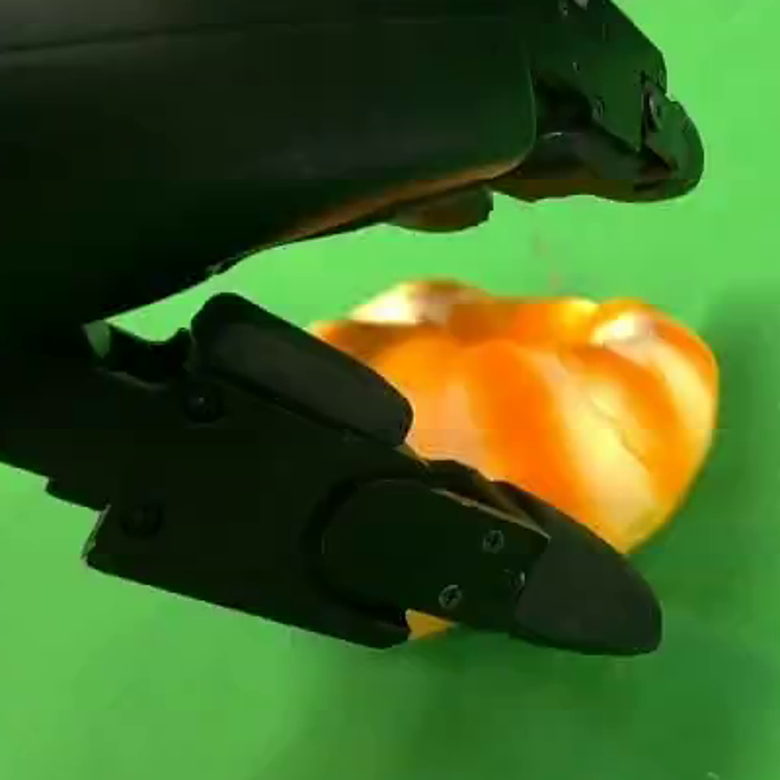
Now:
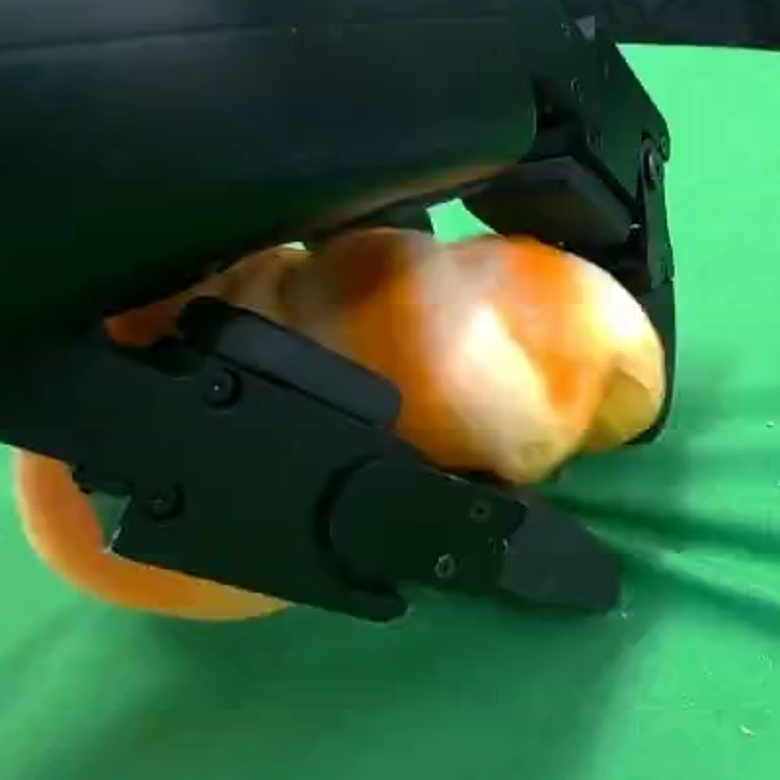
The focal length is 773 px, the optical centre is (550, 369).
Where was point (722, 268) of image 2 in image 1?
[753, 280]
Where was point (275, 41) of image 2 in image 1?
on the gripper
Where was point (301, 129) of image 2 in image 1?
on the gripper
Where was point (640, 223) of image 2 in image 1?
moved
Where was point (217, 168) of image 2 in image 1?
on the gripper
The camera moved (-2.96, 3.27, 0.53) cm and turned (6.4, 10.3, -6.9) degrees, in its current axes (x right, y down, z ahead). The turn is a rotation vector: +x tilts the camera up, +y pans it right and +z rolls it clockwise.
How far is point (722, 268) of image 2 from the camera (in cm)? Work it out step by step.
Match in image 1: (753, 280)
Lens distortion: small
With the camera's turn undone = (753, 280) rotated by (-6.4, -10.3, 6.9) degrees = (613, 384)
Disparity in y = 384 - 268 = 116 px
Pixels from centre = 384 - 369 = 15 px
Depth = (focal length * move down - pixels from centre * move ahead) / disparity = (773 * 3.27 - 15 * 0.53) / 116 = (2527.71 - 7.95) / 116 = 2519.76 / 116 = 21.7 cm
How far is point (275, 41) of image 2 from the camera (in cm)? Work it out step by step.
Match in image 1: it moves with the camera, so can't triangulate
Depth by eye ~ 6.4 cm
